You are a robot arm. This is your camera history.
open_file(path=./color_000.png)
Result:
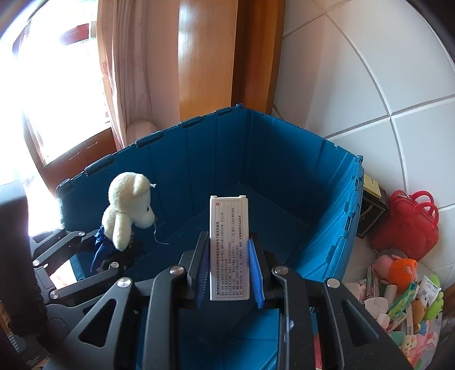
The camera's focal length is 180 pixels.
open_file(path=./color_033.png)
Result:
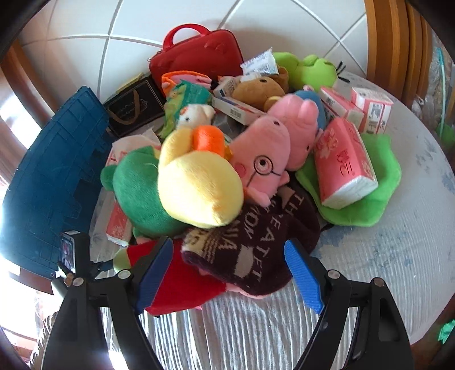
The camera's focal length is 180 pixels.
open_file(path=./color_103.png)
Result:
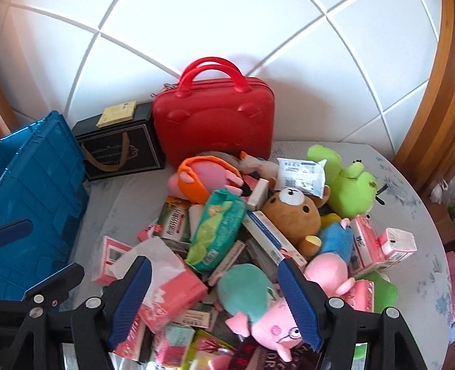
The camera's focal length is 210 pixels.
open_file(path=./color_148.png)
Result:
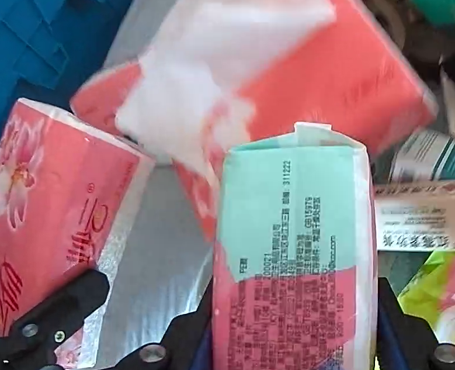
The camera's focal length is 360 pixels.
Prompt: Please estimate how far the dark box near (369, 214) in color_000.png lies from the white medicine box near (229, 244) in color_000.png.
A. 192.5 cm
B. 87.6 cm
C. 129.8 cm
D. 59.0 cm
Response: D.

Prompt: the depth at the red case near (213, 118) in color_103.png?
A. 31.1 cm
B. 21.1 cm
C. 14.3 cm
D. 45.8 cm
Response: D.

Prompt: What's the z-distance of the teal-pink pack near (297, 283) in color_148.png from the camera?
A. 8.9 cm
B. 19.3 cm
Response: A.

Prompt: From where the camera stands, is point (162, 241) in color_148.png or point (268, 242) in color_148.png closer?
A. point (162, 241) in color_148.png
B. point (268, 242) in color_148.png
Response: B.

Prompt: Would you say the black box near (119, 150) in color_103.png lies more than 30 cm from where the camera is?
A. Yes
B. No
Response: A.

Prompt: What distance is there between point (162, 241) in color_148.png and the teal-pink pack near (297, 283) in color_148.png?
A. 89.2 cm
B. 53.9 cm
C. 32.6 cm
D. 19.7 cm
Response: D.

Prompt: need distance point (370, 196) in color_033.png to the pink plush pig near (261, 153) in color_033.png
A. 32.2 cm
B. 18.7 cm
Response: B.

